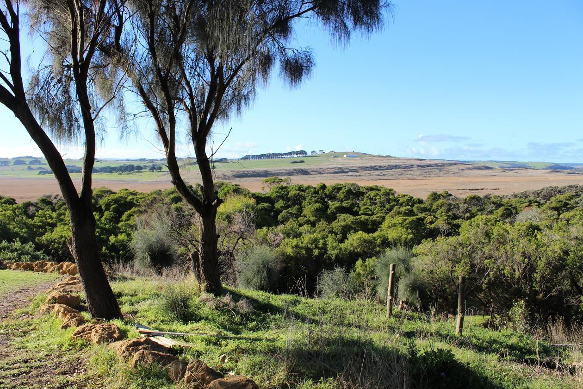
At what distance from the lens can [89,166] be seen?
574 cm

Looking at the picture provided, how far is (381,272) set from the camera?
11.6 meters

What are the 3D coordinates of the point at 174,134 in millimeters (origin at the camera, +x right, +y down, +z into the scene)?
(-2021, -1032, 6971)

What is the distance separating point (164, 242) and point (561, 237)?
38.2 ft

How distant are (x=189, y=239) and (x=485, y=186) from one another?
57674mm

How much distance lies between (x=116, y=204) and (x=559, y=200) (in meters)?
25.8

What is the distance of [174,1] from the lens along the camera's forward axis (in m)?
6.99

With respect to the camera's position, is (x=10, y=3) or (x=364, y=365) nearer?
(x=364, y=365)

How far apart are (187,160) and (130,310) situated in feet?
10.8

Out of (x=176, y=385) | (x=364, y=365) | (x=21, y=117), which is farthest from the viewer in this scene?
(x=21, y=117)

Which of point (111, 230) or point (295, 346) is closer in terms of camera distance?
point (295, 346)

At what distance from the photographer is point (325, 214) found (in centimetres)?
2349

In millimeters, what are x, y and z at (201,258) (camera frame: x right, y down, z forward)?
(-1792, 1270, 8010)

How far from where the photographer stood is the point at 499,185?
60.1 meters

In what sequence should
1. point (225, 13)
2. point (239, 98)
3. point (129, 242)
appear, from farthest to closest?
point (129, 242) > point (239, 98) > point (225, 13)

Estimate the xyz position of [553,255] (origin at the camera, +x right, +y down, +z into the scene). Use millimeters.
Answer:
(6656, 1557, 10248)

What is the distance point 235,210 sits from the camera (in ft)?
65.7

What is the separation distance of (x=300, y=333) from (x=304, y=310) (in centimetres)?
305

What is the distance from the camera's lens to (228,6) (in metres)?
6.27

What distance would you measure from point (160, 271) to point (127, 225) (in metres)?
6.88

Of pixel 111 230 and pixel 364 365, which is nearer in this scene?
pixel 364 365

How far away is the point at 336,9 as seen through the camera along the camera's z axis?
719 centimetres

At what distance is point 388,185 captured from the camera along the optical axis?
62313 mm
